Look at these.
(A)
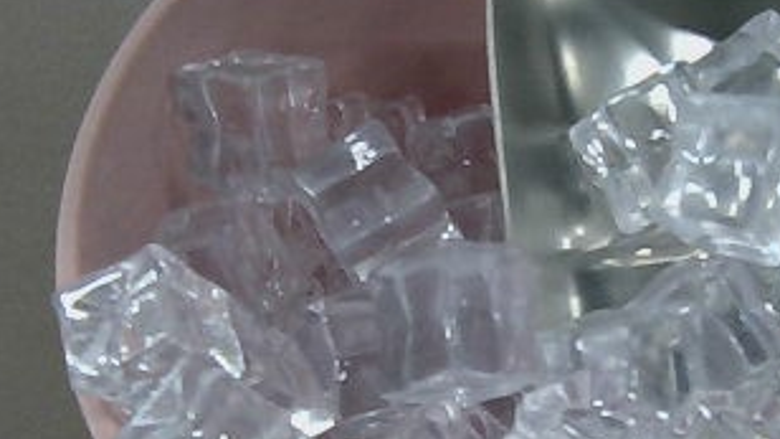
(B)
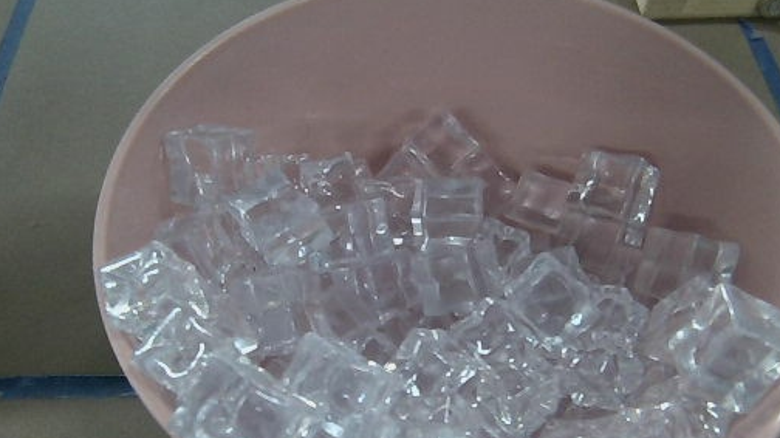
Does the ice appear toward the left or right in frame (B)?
left
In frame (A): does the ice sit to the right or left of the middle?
left
